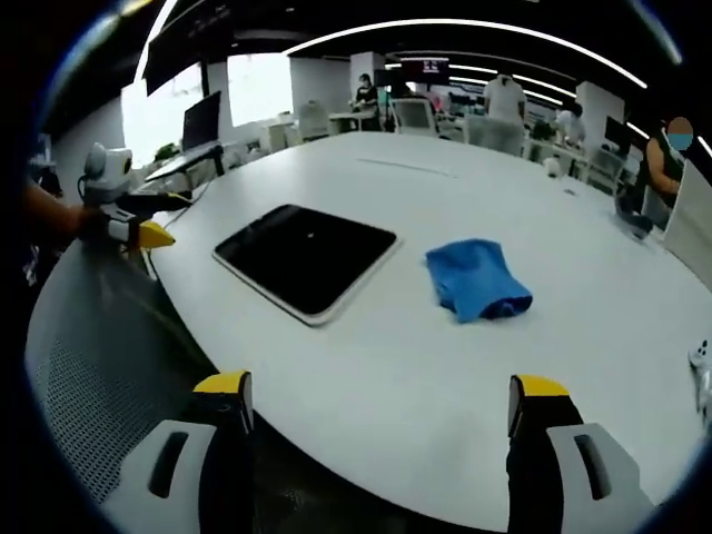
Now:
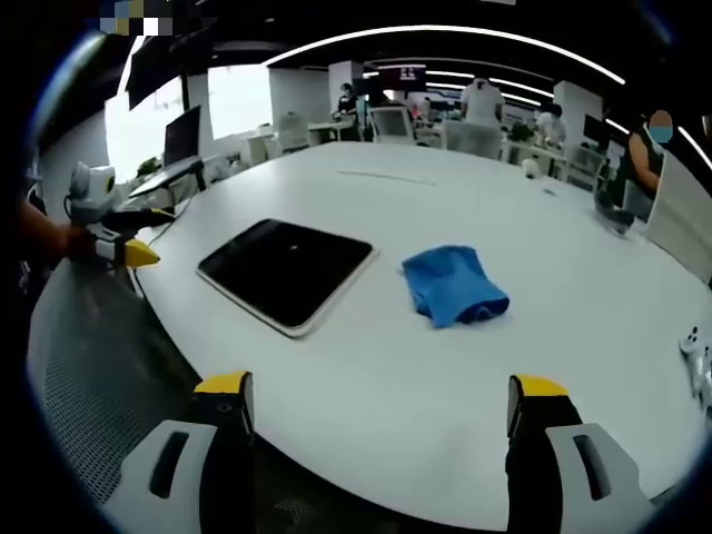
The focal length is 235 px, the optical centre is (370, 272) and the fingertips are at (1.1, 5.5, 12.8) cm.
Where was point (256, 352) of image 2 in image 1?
[272, 339]
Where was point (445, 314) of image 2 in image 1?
[469, 308]
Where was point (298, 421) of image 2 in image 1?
[311, 412]
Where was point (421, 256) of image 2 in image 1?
[445, 248]
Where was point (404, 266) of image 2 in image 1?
[428, 257]
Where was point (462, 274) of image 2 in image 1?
[486, 269]
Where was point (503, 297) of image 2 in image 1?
[526, 295]
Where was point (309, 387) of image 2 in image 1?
[326, 378]
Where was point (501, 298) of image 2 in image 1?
[524, 296]
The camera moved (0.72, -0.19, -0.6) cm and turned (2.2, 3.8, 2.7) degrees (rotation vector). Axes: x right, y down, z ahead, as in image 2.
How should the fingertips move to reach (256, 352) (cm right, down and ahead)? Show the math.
Match in image 1: (272, 339)
Lens distortion: too large to triangulate
Depth ≈ 18.7 cm
Right of the camera ≈ -10.4 cm
Down from the camera ≈ 7.2 cm
From the fingertips = (right, down, depth) − fingertips = (-10.4, 7.2, 18.7) − (1.1, 5.5, 12.8) = (-11.5, 1.7, 5.9) cm
Between the fingers? no
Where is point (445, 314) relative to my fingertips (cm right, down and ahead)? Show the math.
Match in image 1: (469, 308)
Lens distortion: small
Corrected for the turn = (469, 308) rotated by (-2.2, -3.8, -2.7) degrees = (453, 312)
Disparity in x = 453 − 445 = 8 px, too small to triangulate
Depth ≈ 20.5 cm
Right of the camera ≈ 6.9 cm
Down from the camera ≈ 3.8 cm
From the fingertips = (right, down, depth) − fingertips = (6.9, 3.8, 20.5) − (1.1, 5.5, 12.8) = (5.8, -1.7, 7.7) cm
Between the fingers? no
